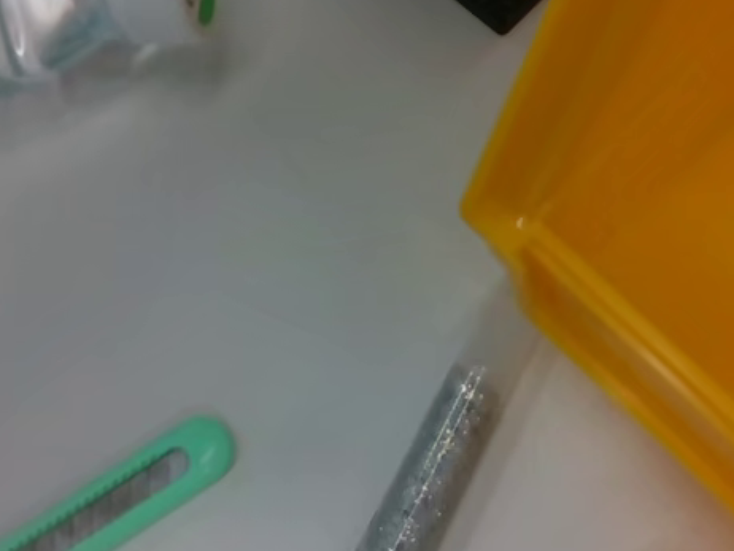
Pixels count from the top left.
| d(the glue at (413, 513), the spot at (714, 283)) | 0.09 m |
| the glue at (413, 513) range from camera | 0.22 m |
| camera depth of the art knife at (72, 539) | 0.23 m |
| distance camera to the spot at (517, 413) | 0.22 m |
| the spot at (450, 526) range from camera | 0.22 m |
